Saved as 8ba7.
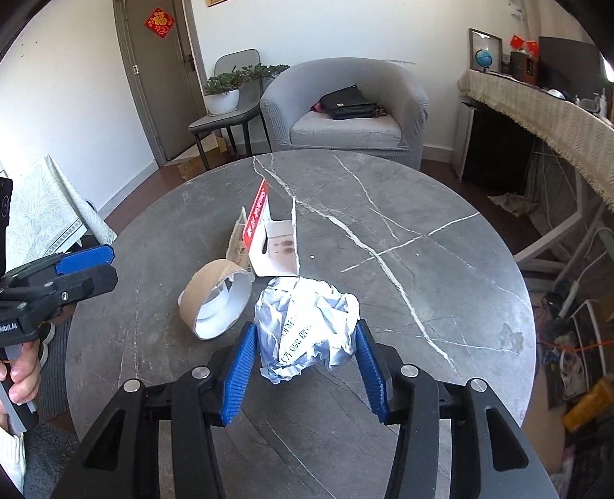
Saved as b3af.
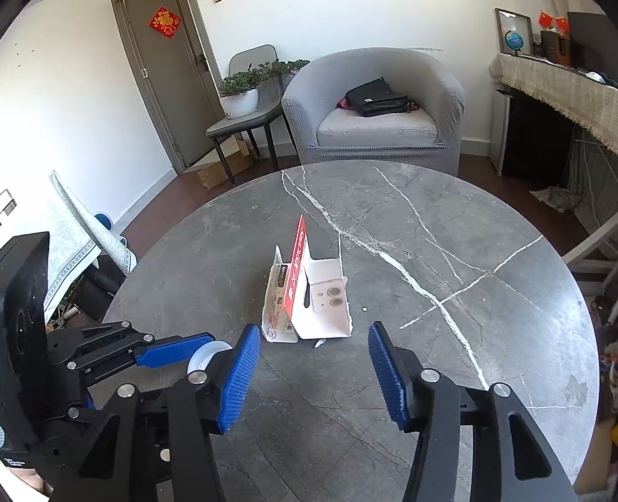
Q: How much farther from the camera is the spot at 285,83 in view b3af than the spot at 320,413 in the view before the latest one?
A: 117.0 cm
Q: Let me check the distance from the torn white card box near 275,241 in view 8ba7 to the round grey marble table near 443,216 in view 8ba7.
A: 17.4 cm
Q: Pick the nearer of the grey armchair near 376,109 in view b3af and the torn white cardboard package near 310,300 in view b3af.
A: The torn white cardboard package
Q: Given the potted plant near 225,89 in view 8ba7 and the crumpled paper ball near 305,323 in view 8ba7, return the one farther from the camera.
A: The potted plant
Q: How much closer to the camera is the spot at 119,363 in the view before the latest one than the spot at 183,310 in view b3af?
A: 6.8 cm
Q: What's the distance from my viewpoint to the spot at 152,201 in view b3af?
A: 189.8 cm
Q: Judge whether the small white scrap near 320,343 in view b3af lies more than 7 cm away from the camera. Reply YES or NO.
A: YES
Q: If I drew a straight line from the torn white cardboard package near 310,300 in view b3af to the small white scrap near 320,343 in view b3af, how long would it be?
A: 3.3 cm
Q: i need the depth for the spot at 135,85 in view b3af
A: 148.2 cm
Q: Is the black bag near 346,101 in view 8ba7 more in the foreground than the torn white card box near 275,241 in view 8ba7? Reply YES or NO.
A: NO
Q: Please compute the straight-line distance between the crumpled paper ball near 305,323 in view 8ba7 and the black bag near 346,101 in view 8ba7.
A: 126.5 cm
